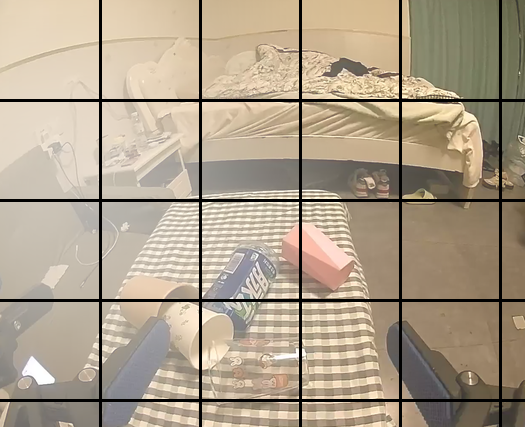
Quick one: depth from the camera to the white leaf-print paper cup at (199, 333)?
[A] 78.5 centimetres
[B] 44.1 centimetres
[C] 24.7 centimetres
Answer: C
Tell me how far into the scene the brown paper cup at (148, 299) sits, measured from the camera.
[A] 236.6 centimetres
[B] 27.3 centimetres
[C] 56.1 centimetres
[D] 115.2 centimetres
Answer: B
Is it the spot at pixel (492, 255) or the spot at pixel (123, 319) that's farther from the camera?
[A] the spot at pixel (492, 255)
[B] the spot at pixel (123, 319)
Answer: A
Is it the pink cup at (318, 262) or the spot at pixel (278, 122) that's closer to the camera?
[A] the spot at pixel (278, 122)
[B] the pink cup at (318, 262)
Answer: B
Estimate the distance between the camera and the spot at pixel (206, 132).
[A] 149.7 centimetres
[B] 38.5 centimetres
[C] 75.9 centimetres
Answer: A
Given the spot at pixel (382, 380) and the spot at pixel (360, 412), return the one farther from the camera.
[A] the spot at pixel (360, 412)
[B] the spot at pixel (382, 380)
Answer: B
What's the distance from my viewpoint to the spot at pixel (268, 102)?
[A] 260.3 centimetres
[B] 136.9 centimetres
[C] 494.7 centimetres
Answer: B
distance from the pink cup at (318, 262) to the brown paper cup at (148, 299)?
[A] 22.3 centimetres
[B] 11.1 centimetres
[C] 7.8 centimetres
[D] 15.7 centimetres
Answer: A
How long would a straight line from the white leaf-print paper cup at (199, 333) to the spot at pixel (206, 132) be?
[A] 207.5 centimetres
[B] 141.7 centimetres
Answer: B
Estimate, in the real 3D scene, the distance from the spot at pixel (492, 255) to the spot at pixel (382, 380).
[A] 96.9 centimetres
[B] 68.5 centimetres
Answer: A
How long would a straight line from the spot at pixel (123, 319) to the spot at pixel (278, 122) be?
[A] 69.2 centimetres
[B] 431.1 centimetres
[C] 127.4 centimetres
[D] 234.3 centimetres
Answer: C
